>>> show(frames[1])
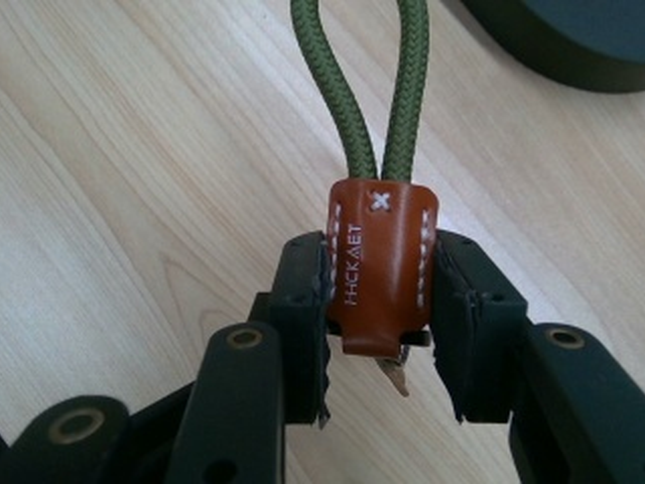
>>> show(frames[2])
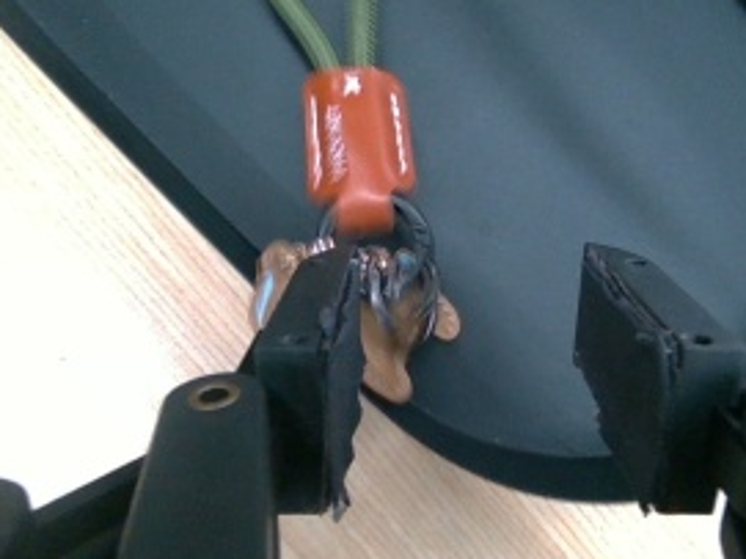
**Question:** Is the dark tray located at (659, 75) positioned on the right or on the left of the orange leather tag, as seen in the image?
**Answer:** Right

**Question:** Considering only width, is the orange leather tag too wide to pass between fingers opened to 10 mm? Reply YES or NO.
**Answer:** YES

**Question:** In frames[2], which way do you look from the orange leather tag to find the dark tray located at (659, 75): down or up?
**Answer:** Up

